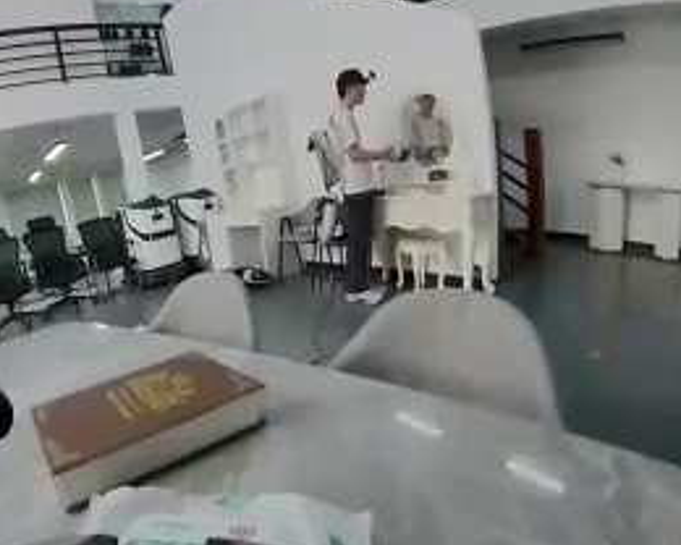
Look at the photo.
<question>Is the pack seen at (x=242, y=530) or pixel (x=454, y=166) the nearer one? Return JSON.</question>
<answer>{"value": "pack seen at (x=242, y=530)"}</answer>
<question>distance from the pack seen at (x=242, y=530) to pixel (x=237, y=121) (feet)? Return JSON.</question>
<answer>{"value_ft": 16}</answer>
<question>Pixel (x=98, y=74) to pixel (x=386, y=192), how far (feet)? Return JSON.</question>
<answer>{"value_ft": 13}</answer>
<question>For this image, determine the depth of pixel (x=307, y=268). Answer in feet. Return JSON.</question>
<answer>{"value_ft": 15}</answer>
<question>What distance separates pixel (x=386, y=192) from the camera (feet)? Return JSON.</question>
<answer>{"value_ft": 12}</answer>
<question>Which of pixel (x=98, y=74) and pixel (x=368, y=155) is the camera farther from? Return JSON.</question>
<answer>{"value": "pixel (x=98, y=74)"}</answer>
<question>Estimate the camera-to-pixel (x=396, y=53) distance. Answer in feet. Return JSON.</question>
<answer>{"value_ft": 12}</answer>
